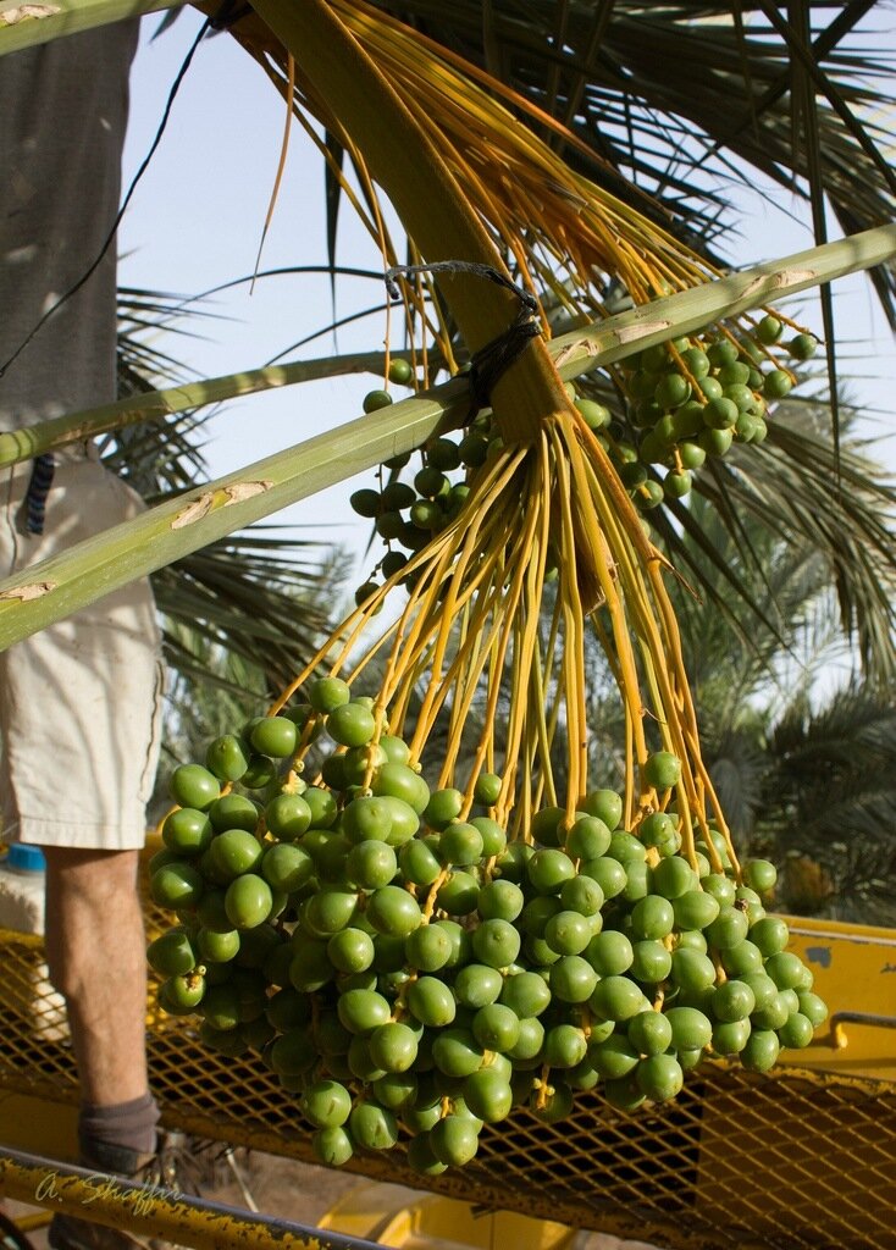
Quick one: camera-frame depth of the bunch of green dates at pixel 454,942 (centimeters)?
107
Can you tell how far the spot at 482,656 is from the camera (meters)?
1.17
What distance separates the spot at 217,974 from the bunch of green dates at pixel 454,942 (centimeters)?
14
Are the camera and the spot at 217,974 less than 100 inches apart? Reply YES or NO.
YES
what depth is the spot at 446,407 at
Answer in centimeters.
120
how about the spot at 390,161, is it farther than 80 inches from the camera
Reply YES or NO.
NO
